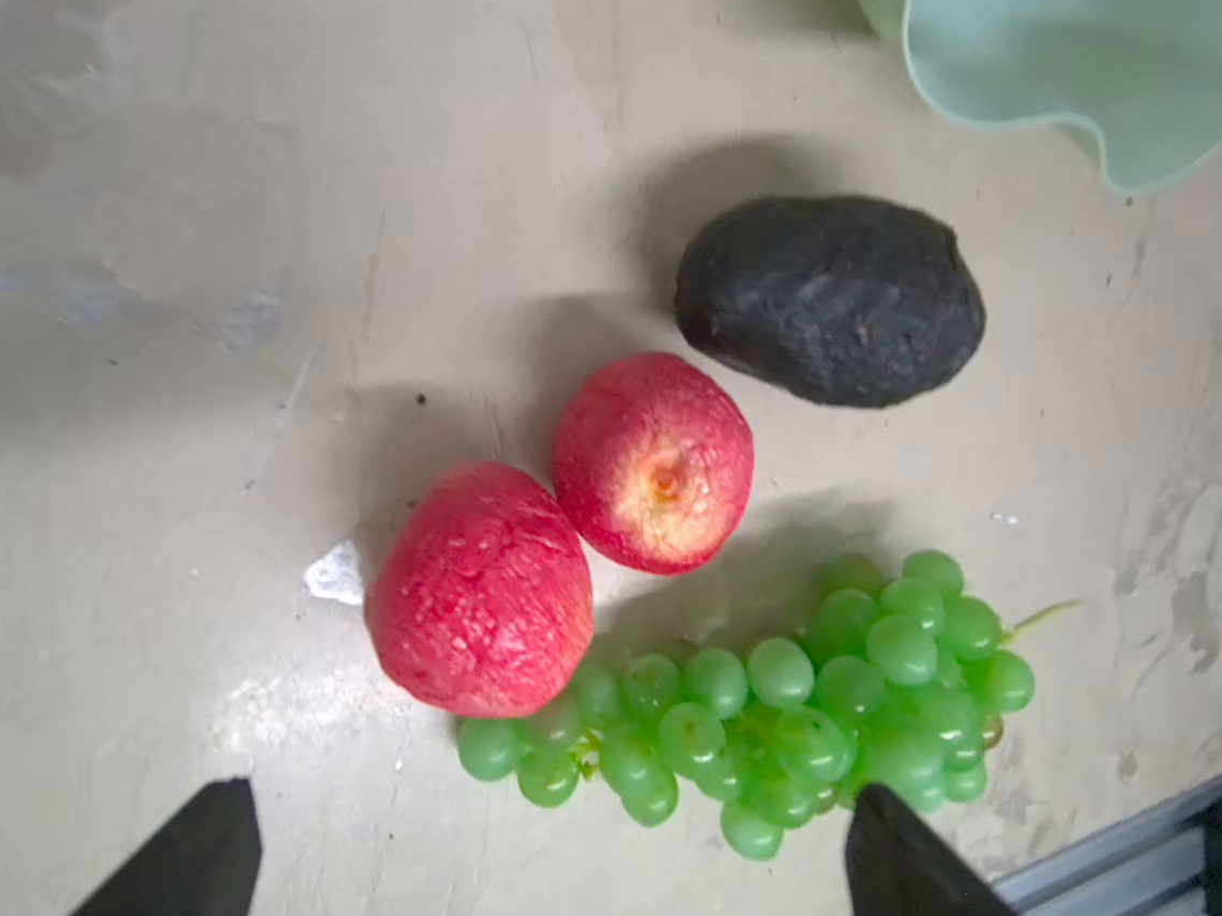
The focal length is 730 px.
**Question:** Using the usual image convention with the origin at the top-left corner, which has a smaller row index: the dark avocado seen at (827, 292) or the red apple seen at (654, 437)?
A: the red apple
B: the dark avocado
**Answer:** B

**Question:** Suppose a fan blew on the dark avocado from the side that faces away from the centre of the picture. Which way would it get pushed, left or right?
A: left
B: right
**Answer:** A

**Question:** If I poke the dark avocado on its right side, will it slide toward the centre of the photo?
A: yes
B: no
**Answer:** A

**Question:** A caption banner slides in from one edge of the photo. From which edge, top or bottom, must it come to cover the red apple before the dark avocado?
A: bottom
B: top
**Answer:** A

